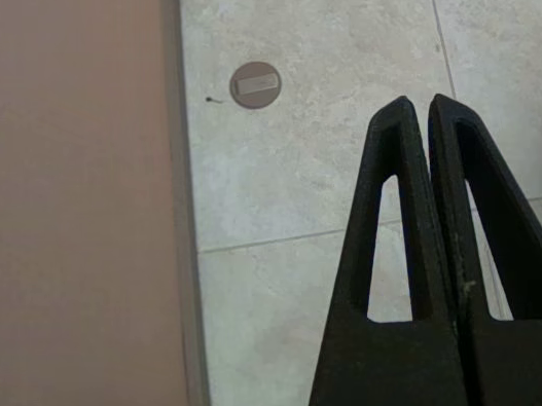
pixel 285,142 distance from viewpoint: 0.700 m.
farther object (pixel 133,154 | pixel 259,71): Pixel 259,71.
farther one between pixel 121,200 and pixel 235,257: Pixel 235,257.
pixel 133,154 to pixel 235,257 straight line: 0.157 m.
